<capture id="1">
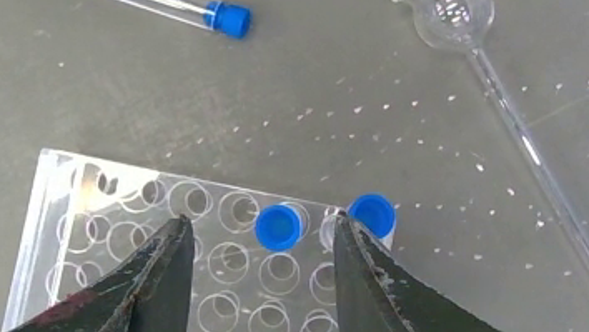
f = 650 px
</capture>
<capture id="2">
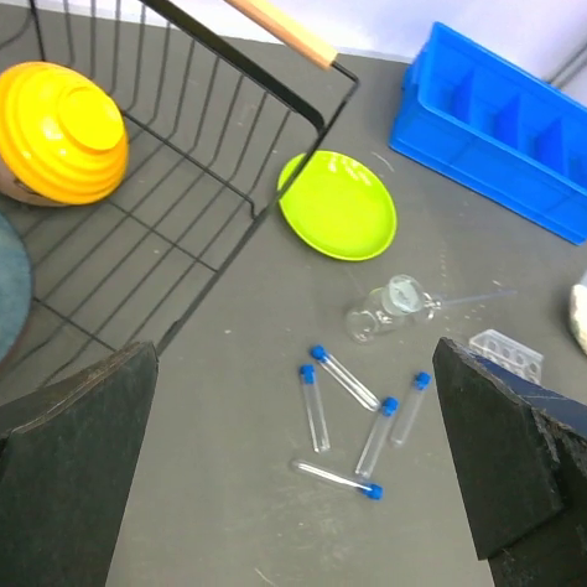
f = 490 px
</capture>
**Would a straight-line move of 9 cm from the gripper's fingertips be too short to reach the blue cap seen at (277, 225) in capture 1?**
No

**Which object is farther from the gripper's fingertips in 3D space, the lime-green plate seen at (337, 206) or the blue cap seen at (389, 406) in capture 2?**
The lime-green plate

